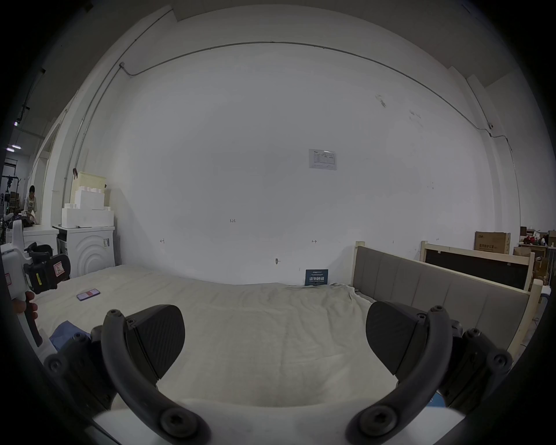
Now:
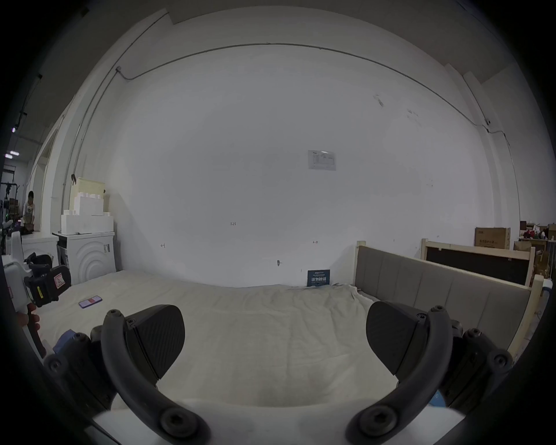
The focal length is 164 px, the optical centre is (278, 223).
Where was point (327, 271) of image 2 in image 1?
[326, 271]
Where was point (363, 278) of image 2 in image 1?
[361, 278]
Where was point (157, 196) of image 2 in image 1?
[158, 192]
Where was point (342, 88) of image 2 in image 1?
[345, 88]
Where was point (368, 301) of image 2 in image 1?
[365, 302]
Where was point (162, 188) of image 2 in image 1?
[163, 184]
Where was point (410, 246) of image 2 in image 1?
[410, 248]
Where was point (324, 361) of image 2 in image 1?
[318, 360]
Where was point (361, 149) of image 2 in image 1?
[362, 150]
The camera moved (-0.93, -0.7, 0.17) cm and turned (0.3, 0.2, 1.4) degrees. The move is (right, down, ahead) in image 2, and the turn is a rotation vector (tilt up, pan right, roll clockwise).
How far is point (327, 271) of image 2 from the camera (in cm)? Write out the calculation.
In image 1: (326, 271)
Lens distortion: small
Without the rotation = (326, 271) rotated by (-0.3, -0.2, -1.4) degrees = (327, 271)
Parallax in x = 327 - 327 = 0 px, too small to triangulate
Depth: about 120.2 cm
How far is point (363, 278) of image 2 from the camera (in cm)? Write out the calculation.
In image 1: (361, 278)
Lens distortion: too large to triangulate
Depth: about 95.5 cm
